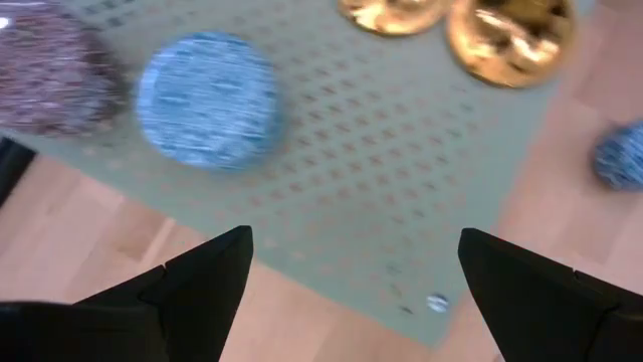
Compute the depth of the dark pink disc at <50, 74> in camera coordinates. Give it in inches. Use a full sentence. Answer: Measured from the camera, the dark pink disc at <50, 74> is 5.6 in away.
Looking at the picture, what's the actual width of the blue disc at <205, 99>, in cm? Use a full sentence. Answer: In reality, the blue disc at <205, 99> is 6.2 cm wide.
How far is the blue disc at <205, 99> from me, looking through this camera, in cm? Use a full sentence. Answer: In camera coordinates, the blue disc at <205, 99> has a depth of 14.0 cm.
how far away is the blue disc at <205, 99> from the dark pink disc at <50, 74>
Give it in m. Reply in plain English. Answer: Straight-line distance, the dark pink disc at <50, 74> to the blue disc at <205, 99>: 0.071 m.
